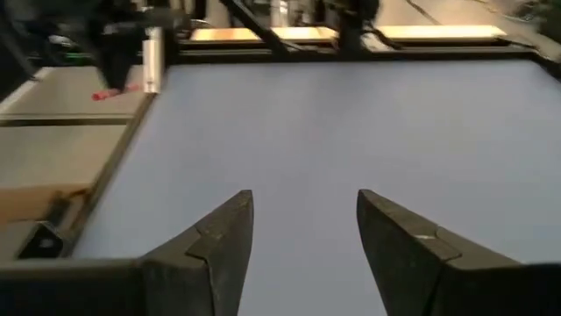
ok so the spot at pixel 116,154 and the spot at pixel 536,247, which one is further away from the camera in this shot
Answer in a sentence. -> Between the spot at pixel 536,247 and the spot at pixel 116,154, the one that lies farther from the camera is the spot at pixel 116,154.
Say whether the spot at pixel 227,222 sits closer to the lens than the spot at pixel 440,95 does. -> yes
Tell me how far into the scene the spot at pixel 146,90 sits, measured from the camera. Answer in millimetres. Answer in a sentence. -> Along the camera's viewing axis, the spot at pixel 146,90 is 491 mm out.
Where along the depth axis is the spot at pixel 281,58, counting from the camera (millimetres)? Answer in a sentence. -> Along the camera's viewing axis, the spot at pixel 281,58 is 564 mm out.
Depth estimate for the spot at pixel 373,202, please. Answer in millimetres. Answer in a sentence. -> The spot at pixel 373,202 is at a depth of 92 mm.
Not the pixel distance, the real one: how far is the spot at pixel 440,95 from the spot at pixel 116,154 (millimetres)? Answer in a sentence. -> Between the spot at pixel 440,95 and the spot at pixel 116,154, the distance is 506 mm.
